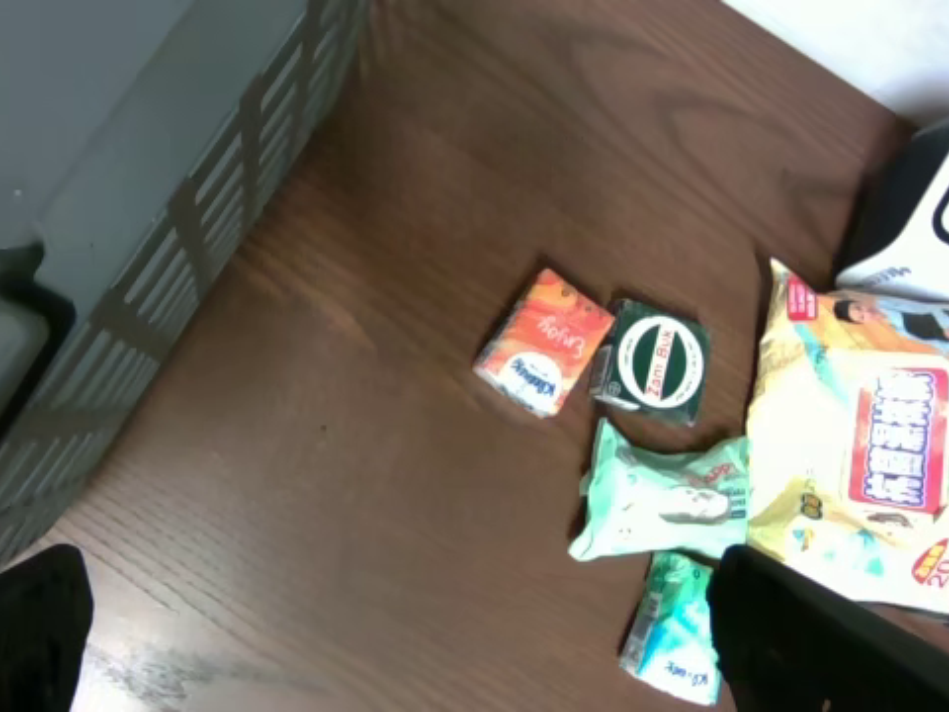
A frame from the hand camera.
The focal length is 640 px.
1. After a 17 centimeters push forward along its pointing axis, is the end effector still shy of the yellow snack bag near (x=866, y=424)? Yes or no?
yes
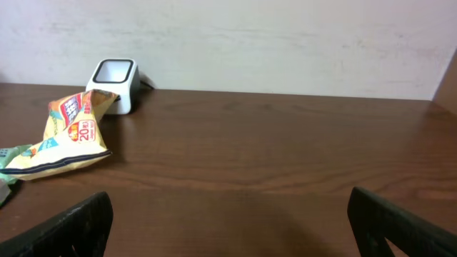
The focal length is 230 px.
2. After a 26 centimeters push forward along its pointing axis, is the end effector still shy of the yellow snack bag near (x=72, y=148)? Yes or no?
no
